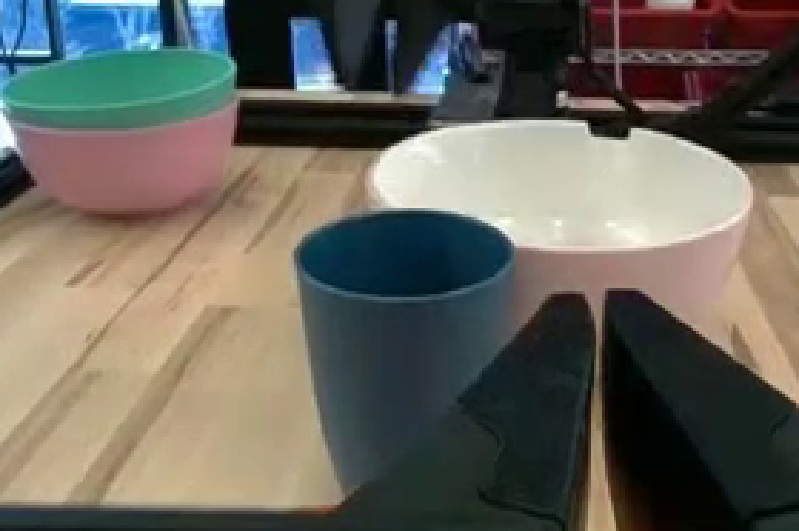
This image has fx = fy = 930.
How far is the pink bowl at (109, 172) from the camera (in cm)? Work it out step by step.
Physical size ≈ 12.5 cm
Edges: (28, 173), (227, 155)
Apparent size = sqrt((227 - 28)^2 + (173 - 155)^2) = 200 px
Distance = focal length * physical size / apparent size = 930 * 12.5 / 200 = 58.1 cm
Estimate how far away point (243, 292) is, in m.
0.521
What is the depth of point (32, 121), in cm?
56.8
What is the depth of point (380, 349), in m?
0.305
